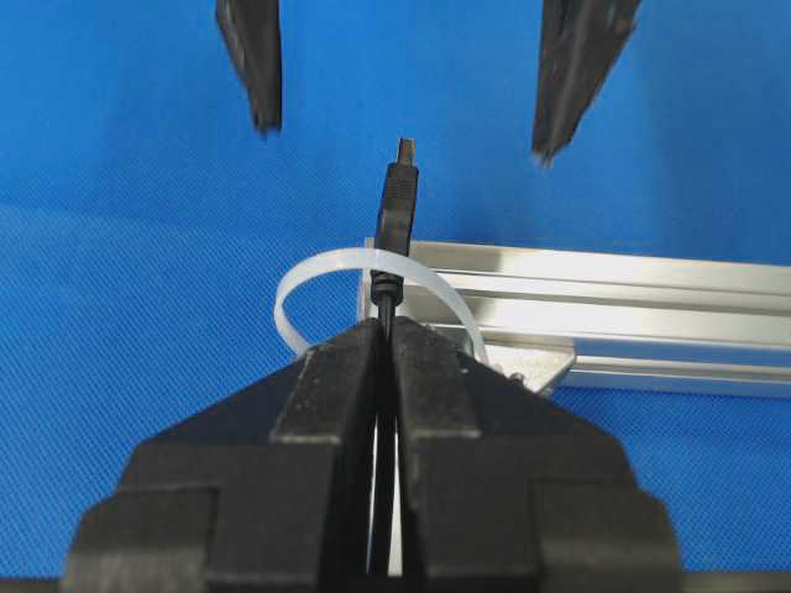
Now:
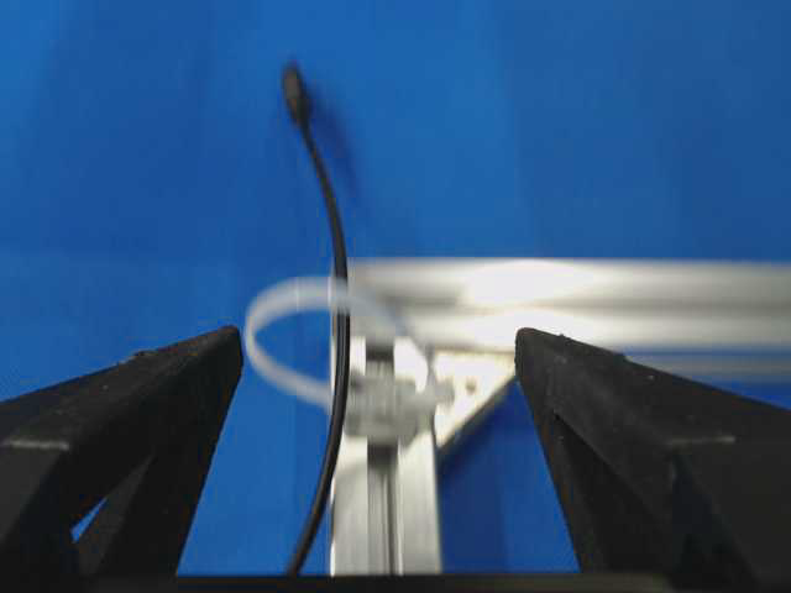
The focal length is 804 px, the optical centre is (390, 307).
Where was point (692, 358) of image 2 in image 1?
[759, 364]
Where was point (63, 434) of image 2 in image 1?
on the gripper
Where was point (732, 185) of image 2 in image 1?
out of view
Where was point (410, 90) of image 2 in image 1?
[452, 62]
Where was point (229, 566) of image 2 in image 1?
hidden
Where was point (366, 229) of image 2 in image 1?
hidden
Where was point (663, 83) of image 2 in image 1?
[720, 72]
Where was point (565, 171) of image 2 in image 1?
[616, 157]
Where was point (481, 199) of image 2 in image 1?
[525, 181]
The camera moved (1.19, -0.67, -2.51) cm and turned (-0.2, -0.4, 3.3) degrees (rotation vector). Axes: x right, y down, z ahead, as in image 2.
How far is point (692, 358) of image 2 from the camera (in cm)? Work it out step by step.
In image 1: (759, 364)
Lens distortion: small
Corrected for the turn = (759, 364) rotated by (0.2, 0.4, -3.3) degrees = (768, 340)
Parallax in x = 768 - 692 = 76 px
Pixels from centre = 768 - 390 = 378 px
Depth = (focal length * move right - pixels from centre * move ahead) / parallax = (804 * 1.19 - 378 * (-2.51)) / 76 = (956.76 - (-948.78)) / 76 = 1905.54 / 76 = 25.1 cm
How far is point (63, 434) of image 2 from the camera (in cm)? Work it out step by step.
In image 1: it moves with the camera, so can't triangulate
Depth by eye: about 9.4 cm
